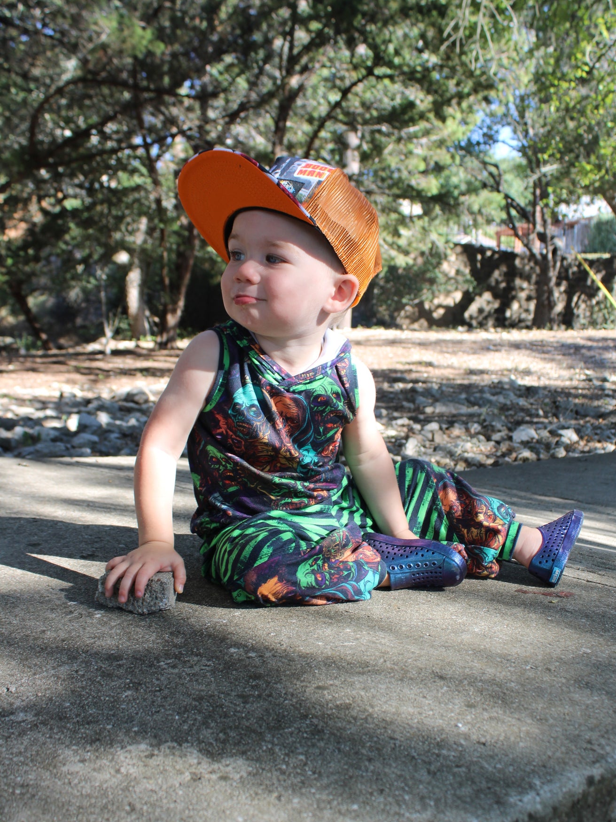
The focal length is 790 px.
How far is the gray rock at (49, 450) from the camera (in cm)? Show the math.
Endpoints: (25, 450), (68, 450)
Actual span ≈ 25.1 cm
Span in pixels = 68 - 25 = 43 px
Distance from the camera = focal length · actual span / span in pixels = 790 · 25.1 / 43 = 461.1 cm
